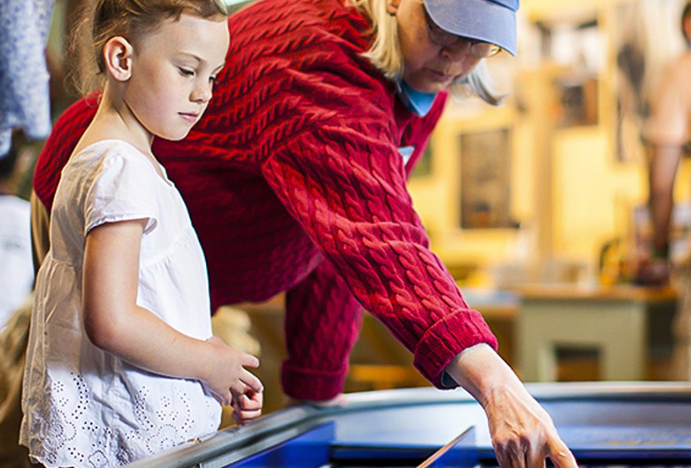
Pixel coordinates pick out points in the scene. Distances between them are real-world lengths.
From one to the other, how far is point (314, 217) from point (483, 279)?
474cm

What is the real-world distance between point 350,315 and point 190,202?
338mm

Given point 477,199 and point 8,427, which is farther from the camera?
point 477,199

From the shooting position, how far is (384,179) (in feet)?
3.20

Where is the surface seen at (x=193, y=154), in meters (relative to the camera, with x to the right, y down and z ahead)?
(-0.20, -0.10, 1.14)

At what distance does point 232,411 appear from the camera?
100 cm

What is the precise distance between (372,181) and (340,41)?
0.70 ft

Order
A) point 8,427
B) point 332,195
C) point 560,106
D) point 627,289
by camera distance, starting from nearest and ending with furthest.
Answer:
point 332,195 → point 8,427 → point 627,289 → point 560,106

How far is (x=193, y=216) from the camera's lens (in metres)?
1.21

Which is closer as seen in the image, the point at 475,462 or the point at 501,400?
the point at 501,400

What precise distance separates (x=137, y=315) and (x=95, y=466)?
0.54 feet

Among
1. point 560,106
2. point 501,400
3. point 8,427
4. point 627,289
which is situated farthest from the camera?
point 560,106

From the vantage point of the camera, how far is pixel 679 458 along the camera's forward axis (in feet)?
3.47

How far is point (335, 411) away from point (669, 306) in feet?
9.00

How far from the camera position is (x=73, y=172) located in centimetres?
89

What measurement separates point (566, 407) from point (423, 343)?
57 centimetres

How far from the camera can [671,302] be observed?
3622mm

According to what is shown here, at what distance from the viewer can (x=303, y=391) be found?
1.30 meters

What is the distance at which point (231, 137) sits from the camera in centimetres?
110

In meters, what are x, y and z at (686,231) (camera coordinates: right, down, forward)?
(1.68, -0.01, 4.36)

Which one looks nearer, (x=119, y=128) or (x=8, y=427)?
(x=119, y=128)

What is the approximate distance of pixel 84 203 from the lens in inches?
34.3

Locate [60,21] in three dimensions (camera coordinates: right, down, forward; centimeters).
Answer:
(-120, -90, 376)
